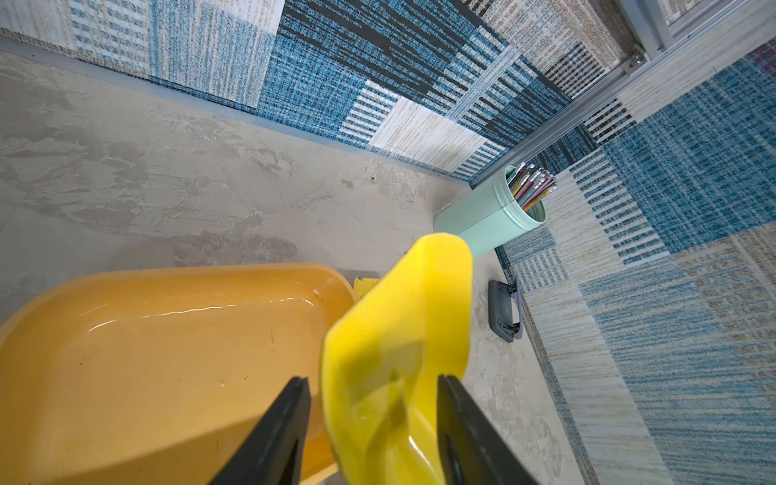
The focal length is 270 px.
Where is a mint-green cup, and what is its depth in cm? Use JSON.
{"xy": [486, 218], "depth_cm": 44.3}
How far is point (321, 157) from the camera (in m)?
0.45
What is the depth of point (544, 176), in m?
0.43
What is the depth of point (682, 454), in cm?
41.9
